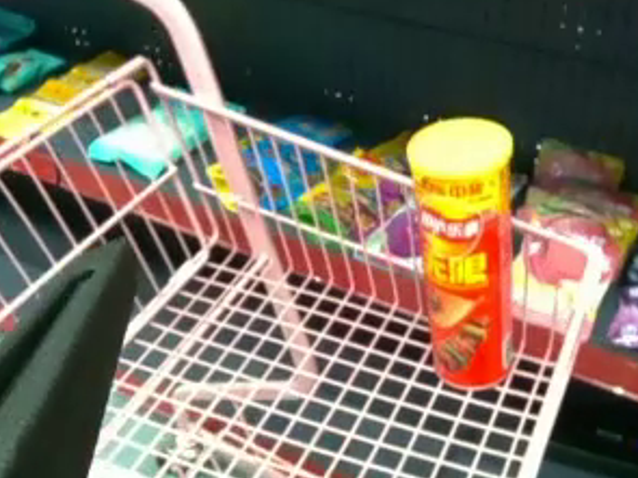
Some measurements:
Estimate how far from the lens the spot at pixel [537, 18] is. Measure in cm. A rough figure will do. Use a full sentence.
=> The camera is separated from the spot at pixel [537, 18] by 85 cm.
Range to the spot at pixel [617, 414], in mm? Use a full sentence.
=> Seen from the camera, the spot at pixel [617, 414] lies at a depth of 1040 mm.
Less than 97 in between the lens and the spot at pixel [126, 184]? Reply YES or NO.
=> YES
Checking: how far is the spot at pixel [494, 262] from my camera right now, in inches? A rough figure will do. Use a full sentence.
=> From where the picture was taken, the spot at pixel [494, 262] is about 19 in away.
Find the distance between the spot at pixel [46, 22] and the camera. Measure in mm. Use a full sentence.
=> From the lens, the spot at pixel [46, 22] is about 1327 mm away.
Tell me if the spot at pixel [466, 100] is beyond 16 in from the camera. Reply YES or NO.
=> YES
